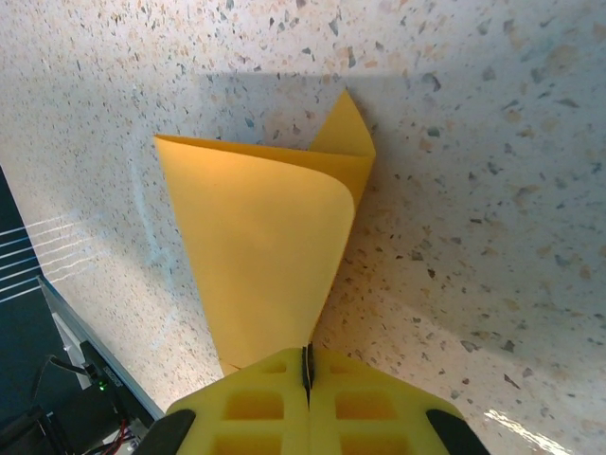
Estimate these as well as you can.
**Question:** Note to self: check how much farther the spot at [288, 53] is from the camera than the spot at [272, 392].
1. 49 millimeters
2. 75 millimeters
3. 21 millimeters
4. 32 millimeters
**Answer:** 4

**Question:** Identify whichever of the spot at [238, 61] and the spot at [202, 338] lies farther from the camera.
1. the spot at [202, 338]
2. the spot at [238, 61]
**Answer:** 1

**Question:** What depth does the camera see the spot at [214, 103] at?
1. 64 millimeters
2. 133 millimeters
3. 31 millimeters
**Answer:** 2

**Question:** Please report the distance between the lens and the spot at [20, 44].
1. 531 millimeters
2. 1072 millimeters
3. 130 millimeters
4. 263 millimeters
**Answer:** 4

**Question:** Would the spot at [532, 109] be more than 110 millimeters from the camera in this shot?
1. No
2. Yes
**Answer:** 1

